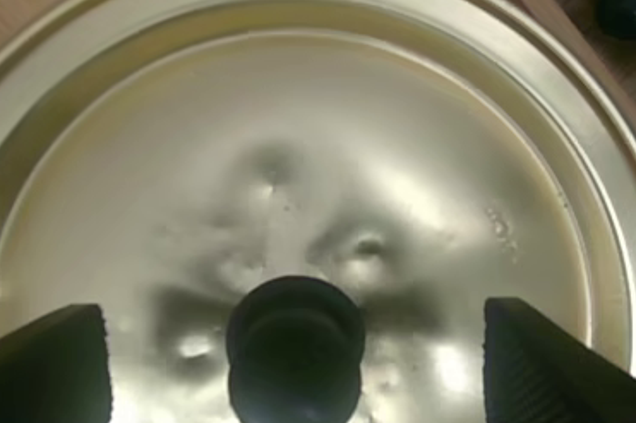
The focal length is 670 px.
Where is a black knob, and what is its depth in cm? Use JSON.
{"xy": [295, 358], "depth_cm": 11.3}
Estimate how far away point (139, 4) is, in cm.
13.6
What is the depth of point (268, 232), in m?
0.141
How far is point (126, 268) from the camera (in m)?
0.140
